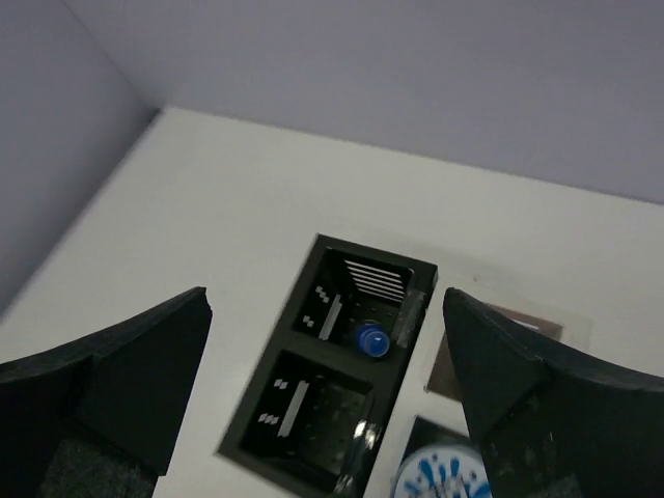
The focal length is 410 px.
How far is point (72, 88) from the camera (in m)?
0.621
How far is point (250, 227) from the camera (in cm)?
53.9
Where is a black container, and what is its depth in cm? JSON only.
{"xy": [307, 425], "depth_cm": 38.2}
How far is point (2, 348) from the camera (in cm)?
53.4
